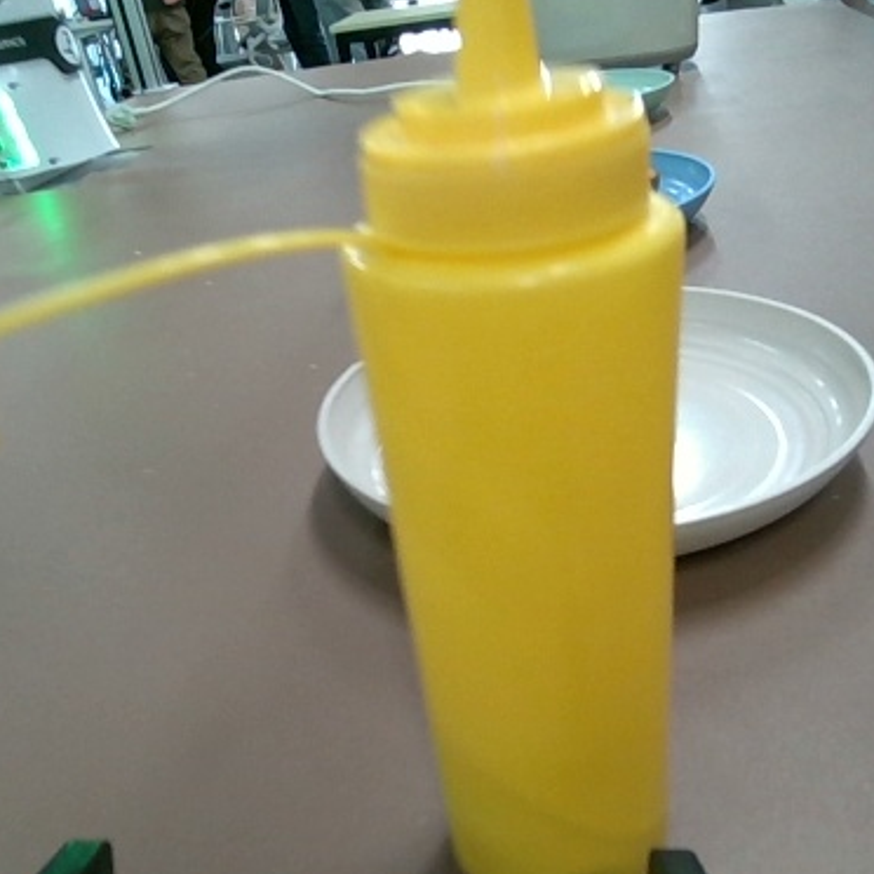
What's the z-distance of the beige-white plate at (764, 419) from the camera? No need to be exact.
33 cm
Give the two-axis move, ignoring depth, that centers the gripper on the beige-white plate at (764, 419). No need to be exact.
13 cm right, 8 cm up
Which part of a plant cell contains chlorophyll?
The chloroplast
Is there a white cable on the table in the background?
Yes, there is.
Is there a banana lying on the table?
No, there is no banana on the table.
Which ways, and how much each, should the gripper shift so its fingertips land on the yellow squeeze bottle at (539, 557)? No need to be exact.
2 cm right, 6 cm up, 3 cm back
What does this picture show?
A yellow squeeze bottle stands on a brownish table in front of a white dish, with small bowls and other equipment in the background.
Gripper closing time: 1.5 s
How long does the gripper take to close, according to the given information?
The gripper takes 1.5 seconds to close.
